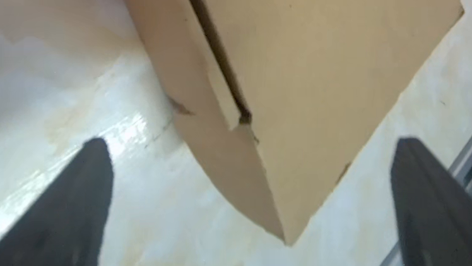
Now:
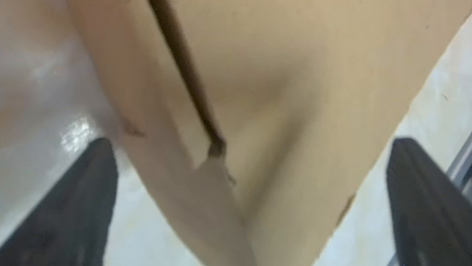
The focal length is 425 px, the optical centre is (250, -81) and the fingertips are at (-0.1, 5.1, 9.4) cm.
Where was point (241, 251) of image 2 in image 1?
[264, 193]
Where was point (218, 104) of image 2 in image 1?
[246, 86]
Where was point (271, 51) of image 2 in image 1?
[282, 52]
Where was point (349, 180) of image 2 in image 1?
[345, 151]
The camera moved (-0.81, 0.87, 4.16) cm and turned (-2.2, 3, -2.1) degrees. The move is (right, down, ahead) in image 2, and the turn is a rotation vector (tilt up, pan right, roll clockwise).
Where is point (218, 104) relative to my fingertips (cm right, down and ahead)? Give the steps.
In image 1: (246, 86)
Lens distortion: small, but non-square pixels can throw off triangulation
Estimated depth ~ 9.3 cm
Right of the camera ~ -0.7 cm
Down from the camera ~ 3.8 cm
Offset = (right, down, depth) - fingertips = (-0.7, 3.8, 9.3) - (-0.1, 5.1, 9.4) = (-0.6, -1.3, -0.1) cm
Between the fingers? maybe
